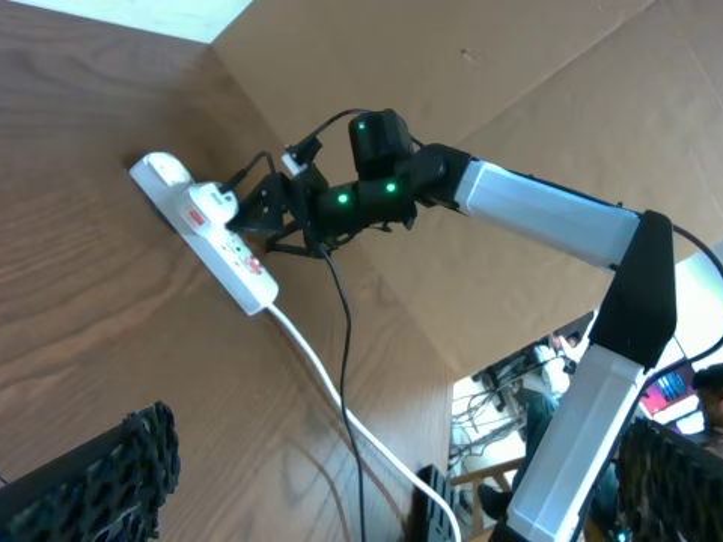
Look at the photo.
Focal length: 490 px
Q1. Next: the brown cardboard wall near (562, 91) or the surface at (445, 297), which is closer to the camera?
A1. Should be the brown cardboard wall near (562, 91).

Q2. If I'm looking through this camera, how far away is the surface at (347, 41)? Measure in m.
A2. It's 0.869 m away.

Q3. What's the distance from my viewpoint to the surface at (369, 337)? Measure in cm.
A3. Estimated at 79.9 cm.

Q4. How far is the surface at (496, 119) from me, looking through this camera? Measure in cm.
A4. Around 84.7 cm.

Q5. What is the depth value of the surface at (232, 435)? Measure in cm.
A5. It's 45.5 cm away.

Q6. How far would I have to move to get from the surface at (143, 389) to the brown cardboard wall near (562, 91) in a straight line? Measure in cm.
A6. Roughly 76.6 cm.

